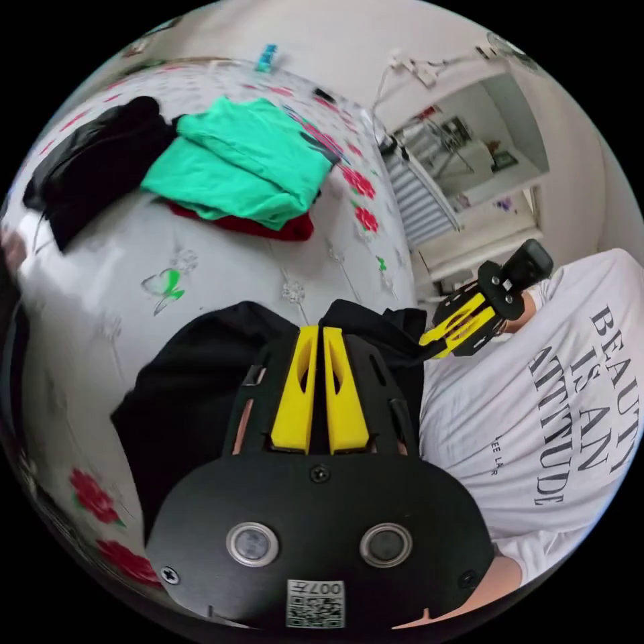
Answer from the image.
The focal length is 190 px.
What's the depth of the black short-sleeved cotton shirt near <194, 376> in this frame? approx. 4.6 inches
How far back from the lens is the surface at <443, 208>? approx. 41.6 inches
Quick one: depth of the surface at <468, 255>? approx. 66.3 inches
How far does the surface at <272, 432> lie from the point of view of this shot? approx. 2.4 inches
